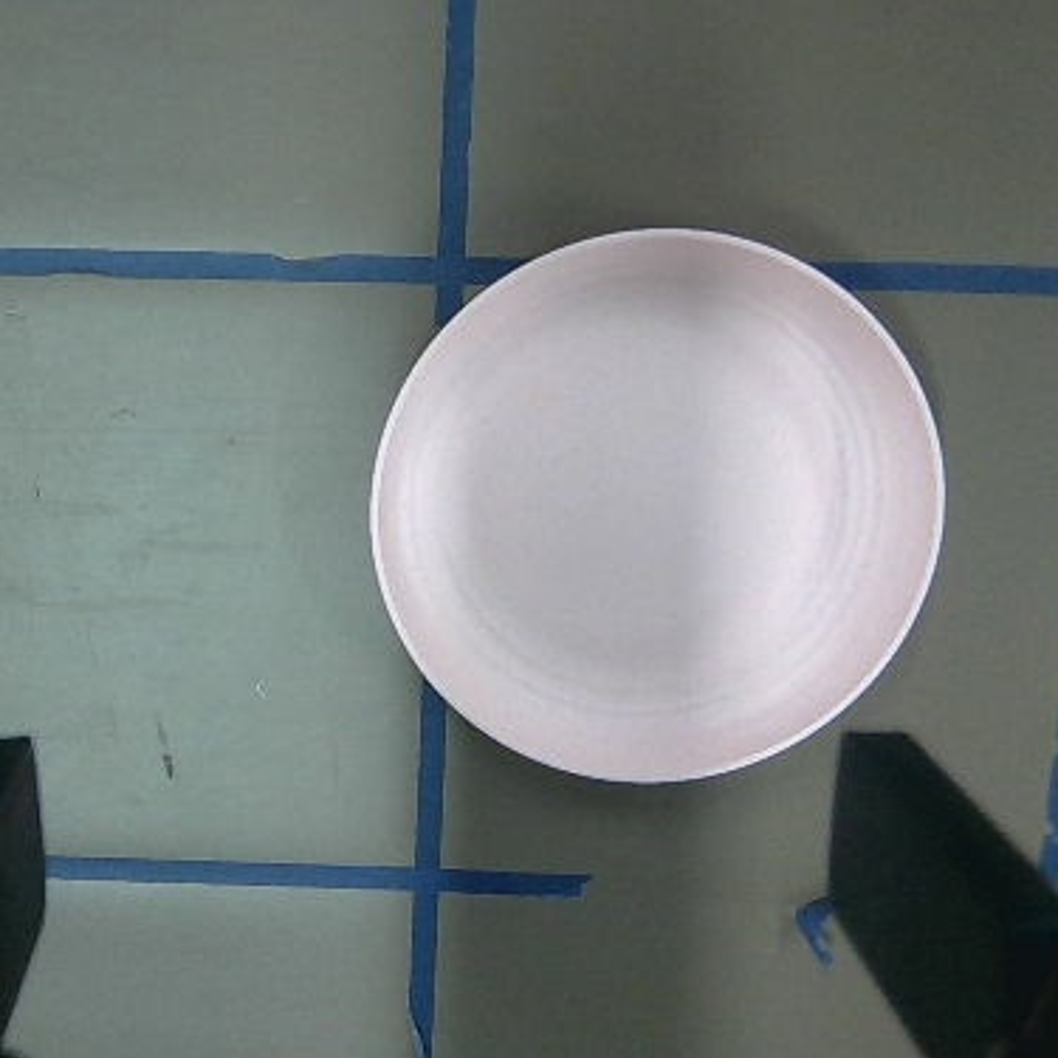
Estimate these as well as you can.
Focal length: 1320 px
Prompt: I'm curious how wide the plate at 655,503 is. Tell me briefly.
Response: Approximately 7.8 inches.

Prompt: Say the depth of the plate at 655,503. Tell me briefly.
Response: I'd estimate 19.0 inches.

